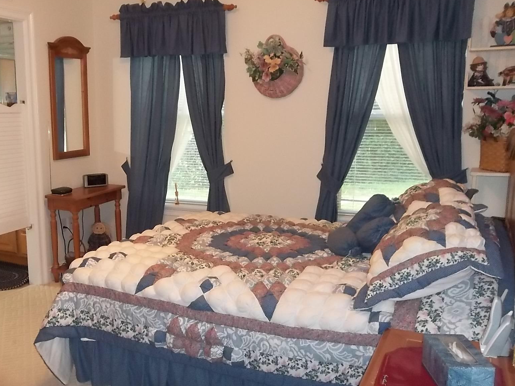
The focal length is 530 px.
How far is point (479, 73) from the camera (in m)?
3.29
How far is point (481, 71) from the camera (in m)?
3.29
